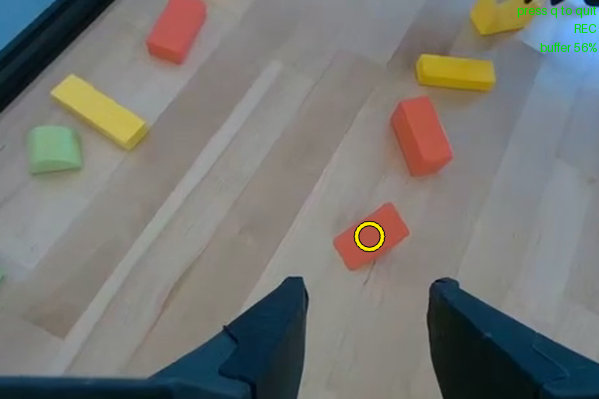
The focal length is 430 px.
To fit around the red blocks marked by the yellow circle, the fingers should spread 3 cm.
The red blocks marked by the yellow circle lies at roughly 33 cm from the camera.
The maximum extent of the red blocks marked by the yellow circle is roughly 6 cm.
